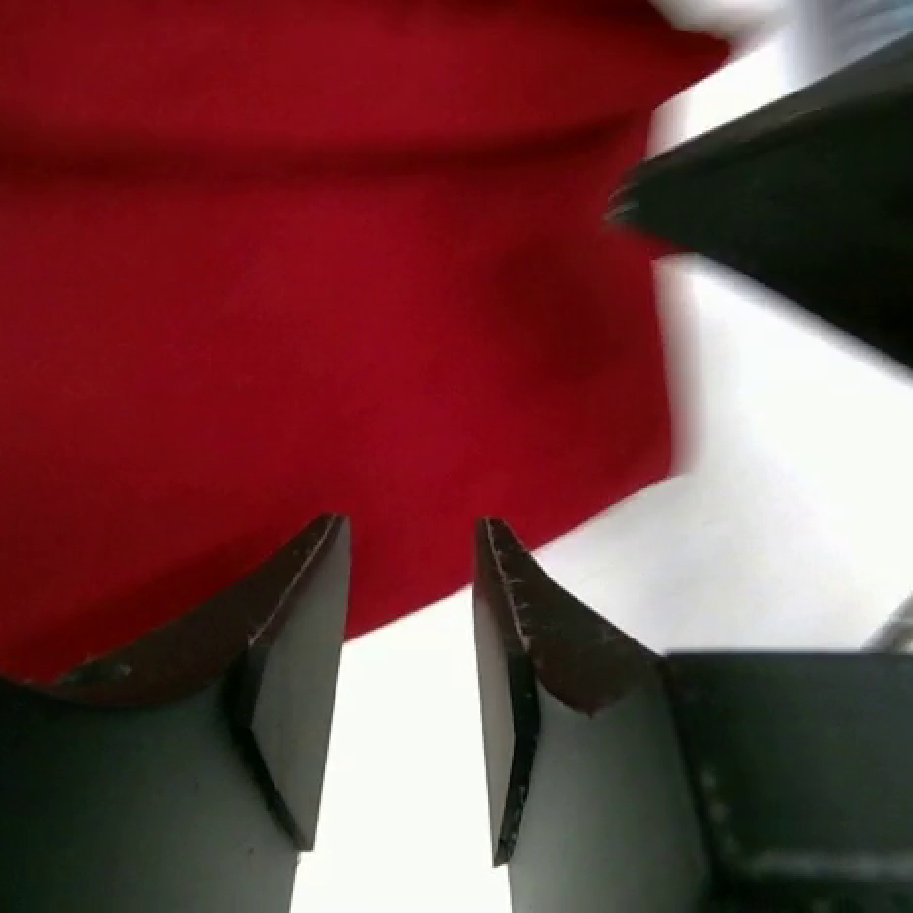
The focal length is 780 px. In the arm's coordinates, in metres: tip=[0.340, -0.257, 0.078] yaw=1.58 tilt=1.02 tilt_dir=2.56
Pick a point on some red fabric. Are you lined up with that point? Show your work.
Red fabric: pixel (207, 258)
Where the gripper would land if lowered straight down: (233, 491)
Offset right in the image ≈ -0.006 m
Offset up in the image ≈ 0.060 m
Image right, in the arm's axes = (cos(yaw), sin(yaw)) = (cos(1.58), sin(1.58)) = (-0.009, 1.000)
Image up, in the arm's axes = (-sin(yaw), cos(yaw)) = (-1.000, -0.009)
Move = offset right × image right + offset up × image up = -0.006 × (-0.009, 1.000) + 0.060 × (-1.000, -0.009) = (-0.060, -0.007) m
Target = tip + move = (0.340, -0.257) + (-0.060, -0.007) = (0.280, -0.264) m
Distance to move = √((-0.060)² + (-0.007)²) = 0.060 m
Lined up (within 0.02 m)? 0.060 ≥ 0.02, so no
